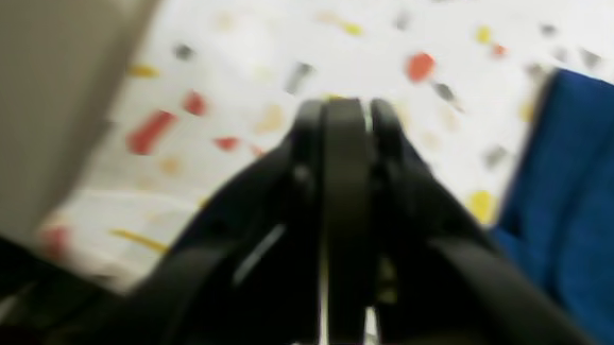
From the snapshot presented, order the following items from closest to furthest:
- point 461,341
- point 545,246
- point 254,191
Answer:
point 461,341 → point 254,191 → point 545,246

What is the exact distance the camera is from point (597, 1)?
234 mm

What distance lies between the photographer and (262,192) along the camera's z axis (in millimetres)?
94

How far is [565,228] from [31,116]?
0.738ft

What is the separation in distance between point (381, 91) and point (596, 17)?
3.74 inches

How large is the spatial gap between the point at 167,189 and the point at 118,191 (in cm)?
1.9

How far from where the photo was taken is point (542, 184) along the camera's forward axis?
227mm

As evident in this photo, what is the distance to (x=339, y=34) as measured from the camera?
0.241 metres

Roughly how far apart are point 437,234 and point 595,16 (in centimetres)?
19.5

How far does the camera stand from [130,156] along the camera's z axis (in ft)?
0.767

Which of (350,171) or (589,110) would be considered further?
(589,110)

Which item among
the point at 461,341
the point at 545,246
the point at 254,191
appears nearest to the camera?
the point at 461,341

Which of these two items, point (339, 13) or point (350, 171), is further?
point (339, 13)

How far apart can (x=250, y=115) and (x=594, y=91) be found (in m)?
0.141

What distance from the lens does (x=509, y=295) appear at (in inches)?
2.77

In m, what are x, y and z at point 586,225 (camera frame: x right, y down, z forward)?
(0.111, 0.021, 0.223)

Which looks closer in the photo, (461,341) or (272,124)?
(461,341)

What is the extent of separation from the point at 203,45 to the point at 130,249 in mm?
86

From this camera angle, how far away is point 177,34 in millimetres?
235

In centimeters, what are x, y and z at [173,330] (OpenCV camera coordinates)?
(-1.5, 1.8, 6.8)

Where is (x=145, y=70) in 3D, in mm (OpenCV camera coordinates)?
(-64, -41, 233)

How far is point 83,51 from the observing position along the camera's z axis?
251 mm

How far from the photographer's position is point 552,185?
0.742 feet
